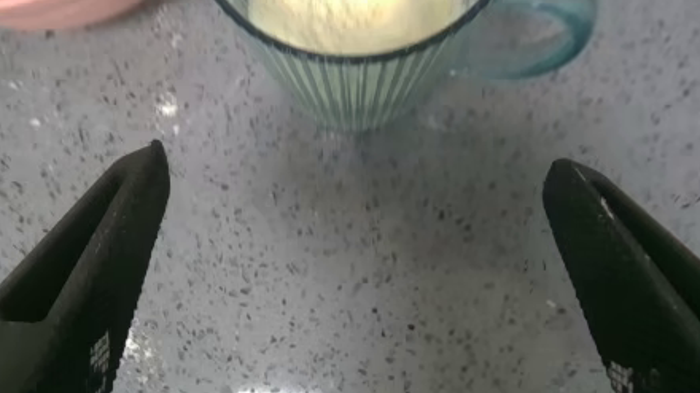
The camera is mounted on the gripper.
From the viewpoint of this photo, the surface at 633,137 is 22.9 centimetres away.
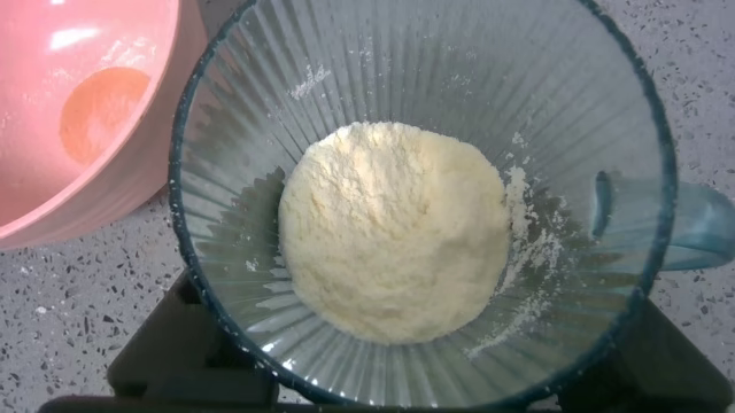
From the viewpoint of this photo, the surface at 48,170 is 17.6 centimetres away.
